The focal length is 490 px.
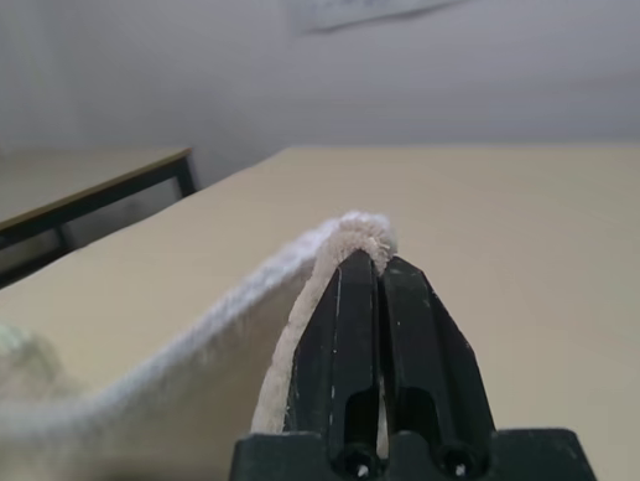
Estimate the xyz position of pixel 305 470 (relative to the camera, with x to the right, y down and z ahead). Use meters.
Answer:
(-0.002, 0.029, 0.062)

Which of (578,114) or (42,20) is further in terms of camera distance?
(42,20)

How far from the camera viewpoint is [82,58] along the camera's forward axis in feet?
7.17

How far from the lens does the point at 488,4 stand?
116.7 centimetres

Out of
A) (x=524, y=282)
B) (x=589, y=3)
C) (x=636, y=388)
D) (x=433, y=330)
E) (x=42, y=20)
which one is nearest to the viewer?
(x=433, y=330)

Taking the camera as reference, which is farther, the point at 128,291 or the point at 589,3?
the point at 589,3

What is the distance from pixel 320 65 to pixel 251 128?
402 mm

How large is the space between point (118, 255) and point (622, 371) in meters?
0.71

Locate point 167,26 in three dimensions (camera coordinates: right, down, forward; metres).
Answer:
(-0.579, -0.813, 1.820)

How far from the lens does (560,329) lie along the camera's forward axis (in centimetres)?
44.1

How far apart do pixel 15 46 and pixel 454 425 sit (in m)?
3.01

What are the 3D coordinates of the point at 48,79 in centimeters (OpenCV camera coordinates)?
(-135.5, -80.2, 239.8)

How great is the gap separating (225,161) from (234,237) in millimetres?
1242

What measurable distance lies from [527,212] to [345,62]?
38.00 inches

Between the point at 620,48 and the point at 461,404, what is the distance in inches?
48.87

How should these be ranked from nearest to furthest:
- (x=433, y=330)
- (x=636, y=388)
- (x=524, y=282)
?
(x=433, y=330) < (x=636, y=388) < (x=524, y=282)

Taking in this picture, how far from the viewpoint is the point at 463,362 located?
0.09 metres

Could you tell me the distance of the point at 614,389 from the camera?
365mm

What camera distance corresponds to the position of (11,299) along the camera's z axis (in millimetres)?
705

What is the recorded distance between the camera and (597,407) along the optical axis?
35.3 centimetres

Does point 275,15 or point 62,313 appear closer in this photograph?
point 62,313

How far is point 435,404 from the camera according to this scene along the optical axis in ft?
0.25

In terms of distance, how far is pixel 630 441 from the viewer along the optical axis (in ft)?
1.06
